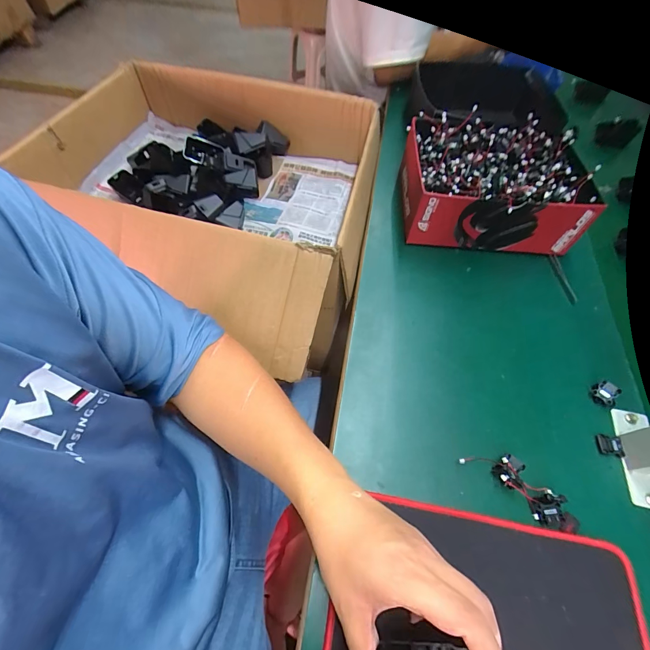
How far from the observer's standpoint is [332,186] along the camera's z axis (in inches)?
25.52

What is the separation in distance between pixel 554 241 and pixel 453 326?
19.1 centimetres

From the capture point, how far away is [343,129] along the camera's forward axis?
0.65m

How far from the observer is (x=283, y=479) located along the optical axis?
0.30 metres

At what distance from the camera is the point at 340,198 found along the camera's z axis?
2.061ft

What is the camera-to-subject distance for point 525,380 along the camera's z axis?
0.40m

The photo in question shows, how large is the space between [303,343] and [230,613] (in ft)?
1.08

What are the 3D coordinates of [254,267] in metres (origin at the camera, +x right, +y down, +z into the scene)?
(-0.091, -0.074, 0.430)

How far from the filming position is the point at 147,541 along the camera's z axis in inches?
11.97

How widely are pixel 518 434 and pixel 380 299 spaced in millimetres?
223

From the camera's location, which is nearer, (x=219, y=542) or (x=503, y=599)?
(x=503, y=599)

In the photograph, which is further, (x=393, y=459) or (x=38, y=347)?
(x=393, y=459)

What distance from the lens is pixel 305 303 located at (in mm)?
433

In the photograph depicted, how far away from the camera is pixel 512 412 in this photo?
15.02 inches

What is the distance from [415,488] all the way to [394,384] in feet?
0.37

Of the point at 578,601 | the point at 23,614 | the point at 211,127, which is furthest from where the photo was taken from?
the point at 211,127

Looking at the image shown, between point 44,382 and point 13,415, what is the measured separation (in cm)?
2.3

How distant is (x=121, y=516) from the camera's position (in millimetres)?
278

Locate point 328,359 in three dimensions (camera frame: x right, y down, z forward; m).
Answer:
(0.008, 0.075, 0.719)

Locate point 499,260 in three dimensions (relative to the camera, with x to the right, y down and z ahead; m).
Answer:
(0.254, -0.094, 0.488)

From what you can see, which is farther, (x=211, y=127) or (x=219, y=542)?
(x=211, y=127)

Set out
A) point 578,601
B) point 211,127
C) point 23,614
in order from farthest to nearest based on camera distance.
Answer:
point 211,127, point 578,601, point 23,614

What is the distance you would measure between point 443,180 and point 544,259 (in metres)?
0.19
